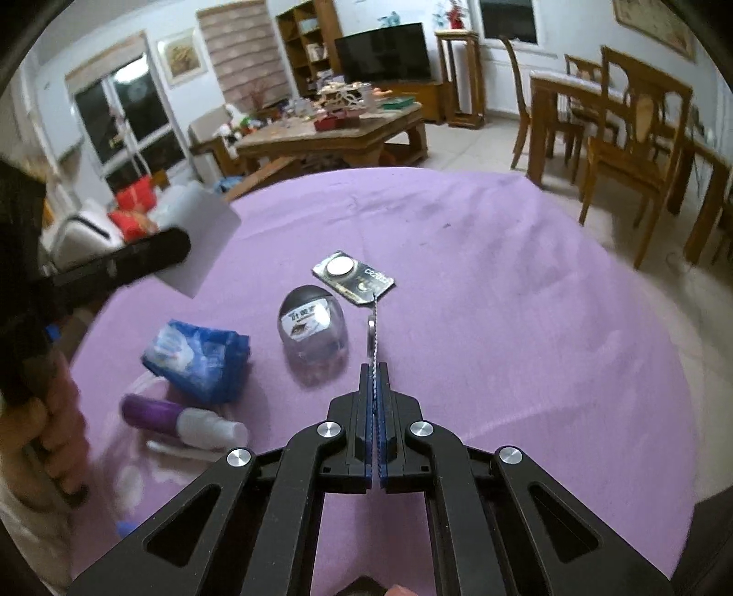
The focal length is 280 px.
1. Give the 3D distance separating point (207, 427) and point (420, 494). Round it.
~11 cm
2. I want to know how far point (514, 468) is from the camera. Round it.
~6 cm
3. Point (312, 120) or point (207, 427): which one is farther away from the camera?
point (312, 120)
